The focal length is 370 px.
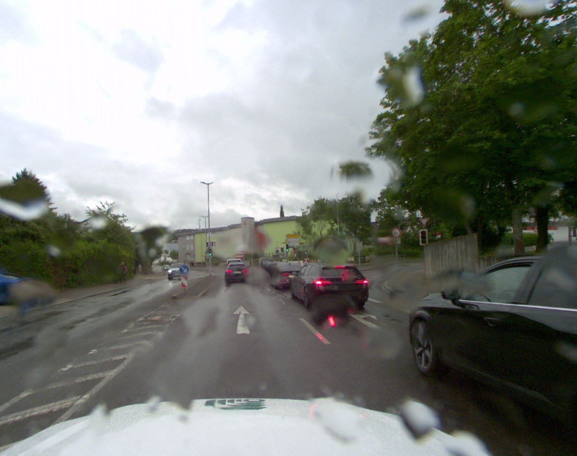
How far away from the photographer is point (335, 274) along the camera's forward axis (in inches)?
457

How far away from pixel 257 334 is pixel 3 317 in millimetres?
9229

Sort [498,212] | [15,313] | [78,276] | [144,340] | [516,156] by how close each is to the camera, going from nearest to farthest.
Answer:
[144,340] < [15,313] < [516,156] < [78,276] < [498,212]

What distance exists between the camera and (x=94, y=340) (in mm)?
6745

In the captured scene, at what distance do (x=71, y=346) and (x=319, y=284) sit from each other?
7.22 meters

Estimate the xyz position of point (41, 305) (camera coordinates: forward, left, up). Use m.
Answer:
(13.47, 10.15, -3.11)

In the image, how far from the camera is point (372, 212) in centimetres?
7055

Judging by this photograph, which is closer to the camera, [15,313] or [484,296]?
[484,296]

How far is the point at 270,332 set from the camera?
7.61 m

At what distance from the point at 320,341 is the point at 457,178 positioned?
9040mm

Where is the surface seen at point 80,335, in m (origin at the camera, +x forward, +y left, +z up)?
(7.26, 4.55, -2.30)

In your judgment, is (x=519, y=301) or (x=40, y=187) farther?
(x=40, y=187)

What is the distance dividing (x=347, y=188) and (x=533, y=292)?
224 feet

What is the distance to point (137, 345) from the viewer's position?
6.35 metres

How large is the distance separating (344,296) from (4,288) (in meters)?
13.2

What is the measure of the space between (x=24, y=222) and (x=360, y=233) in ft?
186

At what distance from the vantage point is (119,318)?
31.3 ft

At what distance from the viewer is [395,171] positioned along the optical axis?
23.6m

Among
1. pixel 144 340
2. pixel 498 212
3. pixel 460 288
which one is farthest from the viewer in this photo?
pixel 498 212

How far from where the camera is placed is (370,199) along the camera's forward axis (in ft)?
228

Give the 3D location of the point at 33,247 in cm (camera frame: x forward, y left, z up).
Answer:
(1652, 1271, -87)

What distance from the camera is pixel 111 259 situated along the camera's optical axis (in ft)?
96.3

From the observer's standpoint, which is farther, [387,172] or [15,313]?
[387,172]
